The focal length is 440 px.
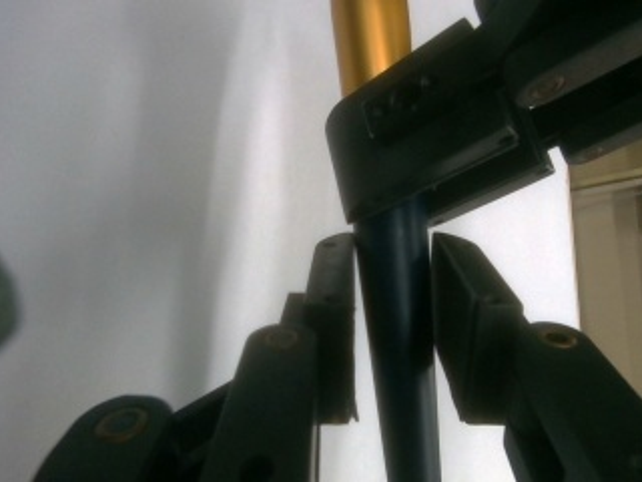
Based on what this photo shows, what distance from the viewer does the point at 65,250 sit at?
0.109 m

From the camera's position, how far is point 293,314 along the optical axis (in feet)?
0.253

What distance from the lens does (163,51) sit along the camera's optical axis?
0.421 ft

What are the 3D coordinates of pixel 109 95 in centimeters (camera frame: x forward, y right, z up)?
(11.8, -5.5, 3.8)

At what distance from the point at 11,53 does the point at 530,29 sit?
109 millimetres

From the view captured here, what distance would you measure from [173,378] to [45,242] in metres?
0.048

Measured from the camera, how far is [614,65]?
0.066m

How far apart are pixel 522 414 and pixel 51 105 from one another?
4.70 inches

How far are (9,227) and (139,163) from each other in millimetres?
35

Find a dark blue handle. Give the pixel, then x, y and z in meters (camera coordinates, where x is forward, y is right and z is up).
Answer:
(398,382), at (0.086, 0.016, -0.028)

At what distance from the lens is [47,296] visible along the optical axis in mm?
106

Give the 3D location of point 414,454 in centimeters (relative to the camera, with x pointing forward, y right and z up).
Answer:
(8.9, 1.9, -4.4)

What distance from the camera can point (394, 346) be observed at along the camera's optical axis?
0.085m

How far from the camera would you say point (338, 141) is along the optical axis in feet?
0.255

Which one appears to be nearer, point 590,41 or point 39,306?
point 590,41

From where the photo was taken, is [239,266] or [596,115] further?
[239,266]

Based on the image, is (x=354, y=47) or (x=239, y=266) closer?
(x=354, y=47)

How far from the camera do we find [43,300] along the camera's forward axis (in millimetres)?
105
